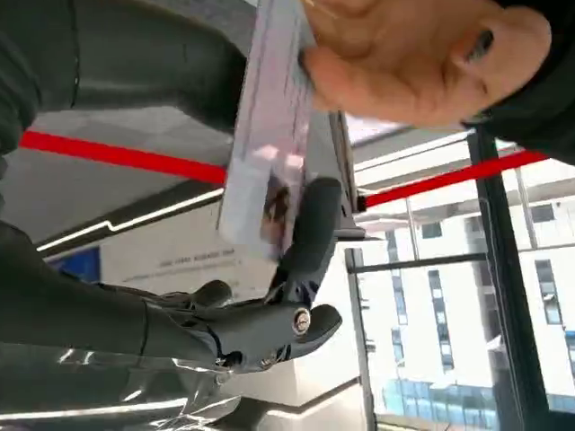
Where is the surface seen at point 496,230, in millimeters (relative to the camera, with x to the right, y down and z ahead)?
(1645, 118, 3130)

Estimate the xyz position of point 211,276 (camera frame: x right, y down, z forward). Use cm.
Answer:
(-77.4, 61.7, 391.6)

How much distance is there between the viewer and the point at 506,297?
303.6 cm

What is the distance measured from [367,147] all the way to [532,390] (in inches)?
92.70

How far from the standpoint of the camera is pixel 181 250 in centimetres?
425.0

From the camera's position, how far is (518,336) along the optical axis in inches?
116.88

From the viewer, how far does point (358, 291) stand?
4142 millimetres

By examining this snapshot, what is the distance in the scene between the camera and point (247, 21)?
1.735 metres

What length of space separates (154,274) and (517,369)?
12.083ft

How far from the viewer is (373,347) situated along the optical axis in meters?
4.041

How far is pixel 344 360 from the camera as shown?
12.295ft

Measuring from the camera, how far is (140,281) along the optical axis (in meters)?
4.737

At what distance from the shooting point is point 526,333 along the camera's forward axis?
9.726 feet

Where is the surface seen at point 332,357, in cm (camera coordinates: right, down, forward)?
(41.6, 132.0, 360.5)
